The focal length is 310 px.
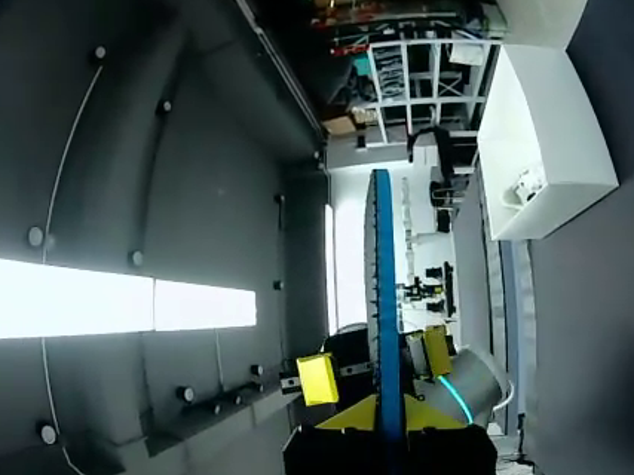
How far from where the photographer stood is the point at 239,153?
13.519 ft

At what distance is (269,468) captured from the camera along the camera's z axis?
3440mm

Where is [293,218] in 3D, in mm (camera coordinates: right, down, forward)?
(-401, -311, 5205)

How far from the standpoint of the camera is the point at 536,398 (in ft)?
2.102

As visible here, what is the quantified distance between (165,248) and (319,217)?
2748mm

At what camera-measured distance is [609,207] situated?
0.340 m

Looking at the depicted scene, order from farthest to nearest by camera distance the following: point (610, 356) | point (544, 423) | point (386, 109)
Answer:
point (386, 109) > point (544, 423) > point (610, 356)

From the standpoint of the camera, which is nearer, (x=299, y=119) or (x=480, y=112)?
(x=480, y=112)

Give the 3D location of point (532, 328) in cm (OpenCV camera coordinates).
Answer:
(61.9, 25.7, 72.0)

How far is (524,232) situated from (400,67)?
127.46 inches

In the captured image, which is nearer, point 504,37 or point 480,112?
point 504,37

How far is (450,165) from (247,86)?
2.712m

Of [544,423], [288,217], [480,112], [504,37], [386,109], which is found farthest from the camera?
[288,217]

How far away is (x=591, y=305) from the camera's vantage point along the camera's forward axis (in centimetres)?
40.0

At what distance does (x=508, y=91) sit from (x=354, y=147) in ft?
15.265

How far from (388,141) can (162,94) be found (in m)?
3.439

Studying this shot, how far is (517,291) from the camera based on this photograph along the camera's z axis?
0.876m

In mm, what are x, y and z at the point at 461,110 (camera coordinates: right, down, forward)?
(2043, -2010, 4102)

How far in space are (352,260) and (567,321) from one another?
4.192 m

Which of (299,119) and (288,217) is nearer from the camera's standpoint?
(299,119)

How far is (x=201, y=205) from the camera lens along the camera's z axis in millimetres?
3396

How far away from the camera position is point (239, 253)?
404.3 cm

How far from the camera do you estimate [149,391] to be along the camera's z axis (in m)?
2.268
